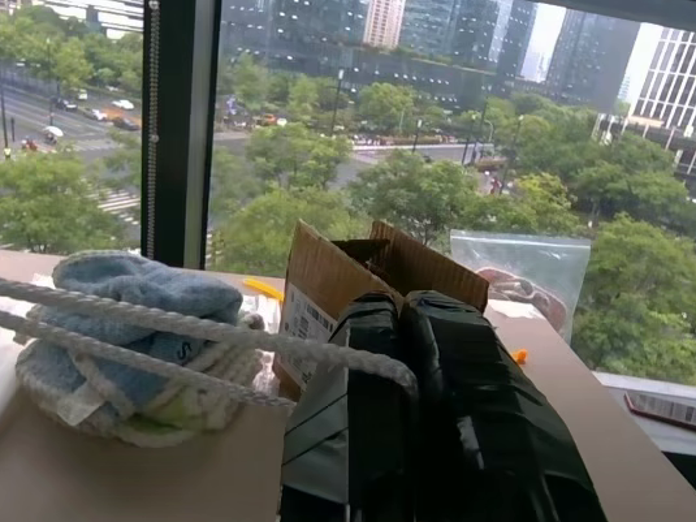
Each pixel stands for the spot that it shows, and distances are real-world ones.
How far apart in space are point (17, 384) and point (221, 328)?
0.369 metres

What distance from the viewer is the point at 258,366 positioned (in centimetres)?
38.8

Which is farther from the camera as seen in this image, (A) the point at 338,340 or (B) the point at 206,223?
(B) the point at 206,223

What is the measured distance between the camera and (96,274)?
362mm

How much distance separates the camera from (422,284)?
0.409 metres

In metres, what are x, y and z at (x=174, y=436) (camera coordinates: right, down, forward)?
(-0.118, 0.120, 0.345)

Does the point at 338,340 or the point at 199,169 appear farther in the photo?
the point at 199,169

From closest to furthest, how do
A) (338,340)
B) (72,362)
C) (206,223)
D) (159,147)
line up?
(338,340) < (72,362) < (159,147) < (206,223)

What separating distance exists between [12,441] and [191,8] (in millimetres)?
447

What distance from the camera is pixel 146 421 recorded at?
336 mm

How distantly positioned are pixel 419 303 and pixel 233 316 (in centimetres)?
30.7

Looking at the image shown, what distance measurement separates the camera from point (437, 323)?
7.3 cm

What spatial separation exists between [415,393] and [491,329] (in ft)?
0.055

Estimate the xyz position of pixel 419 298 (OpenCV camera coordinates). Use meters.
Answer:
(0.012, 0.006, 0.086)

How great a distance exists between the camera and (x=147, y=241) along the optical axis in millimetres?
747

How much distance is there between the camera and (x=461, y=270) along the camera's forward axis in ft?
1.252

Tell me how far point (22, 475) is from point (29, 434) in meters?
0.037

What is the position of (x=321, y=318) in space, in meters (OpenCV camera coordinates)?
(-0.019, 0.042, 0.373)

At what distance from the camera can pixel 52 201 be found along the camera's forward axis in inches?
33.33

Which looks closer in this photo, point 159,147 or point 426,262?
point 426,262

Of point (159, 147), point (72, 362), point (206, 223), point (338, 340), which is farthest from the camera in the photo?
point (206, 223)

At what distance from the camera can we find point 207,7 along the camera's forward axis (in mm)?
606

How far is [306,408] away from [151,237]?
27.24 inches
